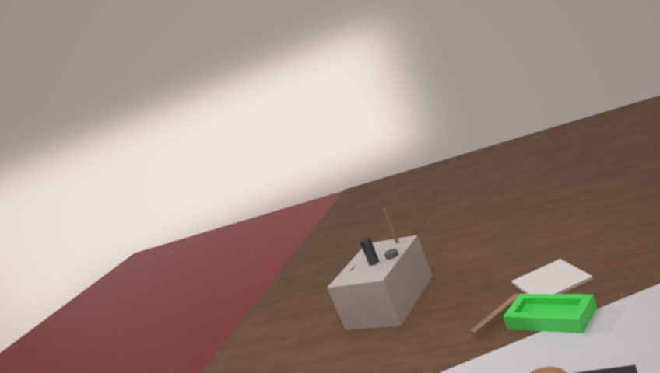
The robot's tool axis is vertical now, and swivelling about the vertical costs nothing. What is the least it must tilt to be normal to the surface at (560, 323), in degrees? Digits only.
90

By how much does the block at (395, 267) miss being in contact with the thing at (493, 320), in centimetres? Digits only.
11.5

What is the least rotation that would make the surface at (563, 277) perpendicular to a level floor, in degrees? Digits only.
90

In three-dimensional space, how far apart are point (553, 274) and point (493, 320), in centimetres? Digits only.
11.2

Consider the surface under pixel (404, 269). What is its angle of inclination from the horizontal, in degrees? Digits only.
90

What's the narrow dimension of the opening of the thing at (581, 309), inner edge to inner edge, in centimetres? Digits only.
3.0

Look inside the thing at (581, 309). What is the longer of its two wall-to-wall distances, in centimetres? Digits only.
6.7

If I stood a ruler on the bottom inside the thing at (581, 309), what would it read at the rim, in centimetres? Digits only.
0.8

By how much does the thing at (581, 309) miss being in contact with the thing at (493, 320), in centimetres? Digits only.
0.8

